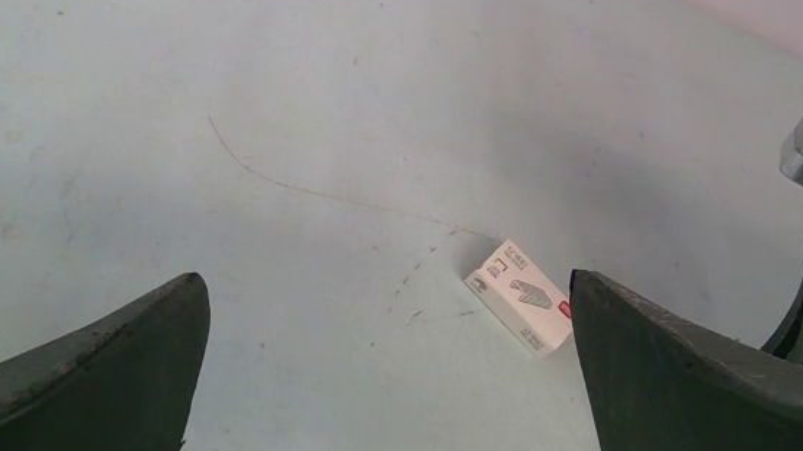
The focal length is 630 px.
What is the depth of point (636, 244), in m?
0.393
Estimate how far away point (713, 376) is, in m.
0.085
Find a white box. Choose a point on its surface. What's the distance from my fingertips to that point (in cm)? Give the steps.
Where the fingertips would meet: at (388, 288), depth ≈ 14.9 cm
White box: at (517, 292), depth ≈ 30.7 cm
Forward = object depth - fingertip depth = 30.7 - 14.9 = 15.8 cm
Right of the fingertips ≈ 6.2 cm
Down from the fingertips ≈ 2.1 cm
Total distance = √(forward² + right² + down²) = √(15.8² + 6.2² + 2.1²) = 17.1 cm
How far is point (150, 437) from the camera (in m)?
0.114
